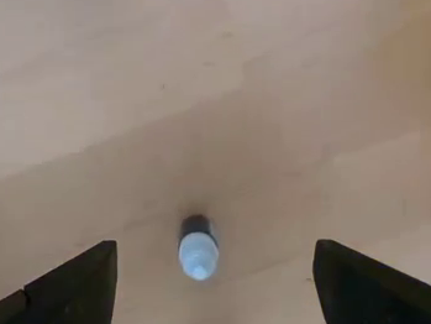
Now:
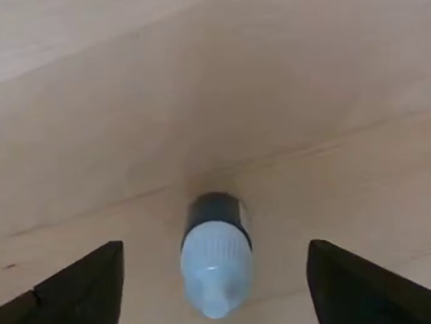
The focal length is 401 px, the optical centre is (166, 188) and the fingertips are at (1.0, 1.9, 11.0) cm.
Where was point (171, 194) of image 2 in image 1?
[169, 217]
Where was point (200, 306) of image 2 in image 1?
[191, 274]
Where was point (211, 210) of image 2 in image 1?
[194, 226]
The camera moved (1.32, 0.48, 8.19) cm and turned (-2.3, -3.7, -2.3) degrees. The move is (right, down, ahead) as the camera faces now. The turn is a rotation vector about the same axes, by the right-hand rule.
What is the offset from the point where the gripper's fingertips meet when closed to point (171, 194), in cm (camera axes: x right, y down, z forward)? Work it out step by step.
Match in image 1: (169, 217)
Lens distortion: small
Without the rotation = (169, 217) rotated by (2.3, 3.7, 2.3) degrees = (194, 202)
Shift in x = 194 - 171 = 23 px
Pixels from centre = 194 - 166 = 28 px
Depth = (focal length × move right - pixels from centre × move ahead) / shift = (401 × 1.32 - 28 × 8.19) / 23 = (529.32 - 229.32) / 23 = 300 / 23 = 13.0 cm
Right of the camera = (x - centre x) × depth / focal length = (171 - 166) × 13.0 / 401 = 0.2 cm
Down from the camera = (y - centre y) × depth / focal length = (194 - 188) × 13.0 / 401 = 0.2 cm
From the fingertips = (right, down, depth) - fingertips = (0.2, 0.2, 13.0) - (1.0, 1.9, 11.0) = (-0.8, -1.7, 2.0) cm
Would the fingertips close on that exact spot? no
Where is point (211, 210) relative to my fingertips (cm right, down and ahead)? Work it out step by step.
Match in image 1: (194, 226)
Lens distortion: small
Without the rotation = (194, 226) rotated by (2.3, 3.7, 2.3) degrees = (219, 212)
Shift in x = 219 - 211 = 8 px, too small to triangulate
Estimated depth ≈ 10.8 cm
Right of the camera = (x - centre x) × depth / focal length = (211 - 166) × 10.8 / 401 = 1.2 cm
Down from the camera = (y - centre y) × depth / focal length = (210 - 188) × 10.8 / 401 = 0.6 cm
From the fingertips = (right, down, depth) - fingertips = (1.2, 0.6, 10.8) - (1.0, 1.9, 11.0) = (0.2, -1.3, -0.2) cm
Would the fingertips close on that exact spot? maybe
